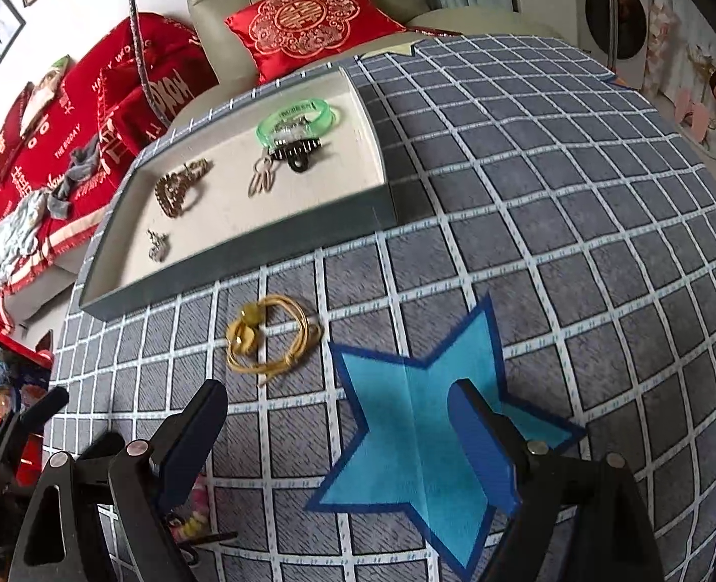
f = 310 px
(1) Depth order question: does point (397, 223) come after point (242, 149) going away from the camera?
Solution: no
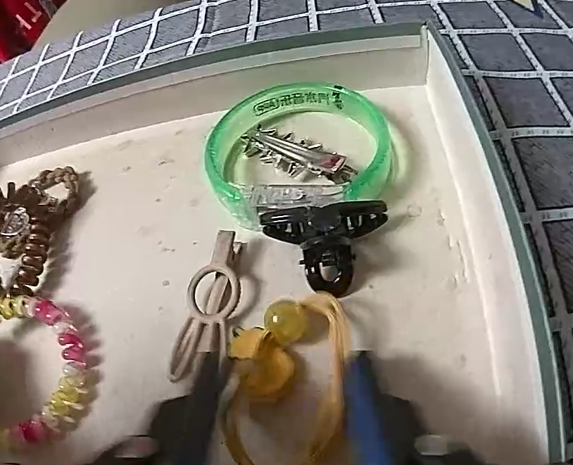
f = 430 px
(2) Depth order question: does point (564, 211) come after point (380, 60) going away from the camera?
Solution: no
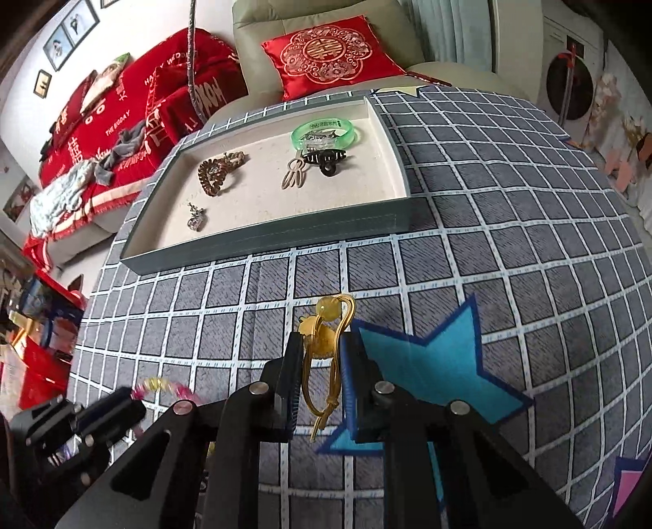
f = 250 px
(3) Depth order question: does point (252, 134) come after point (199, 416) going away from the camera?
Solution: yes
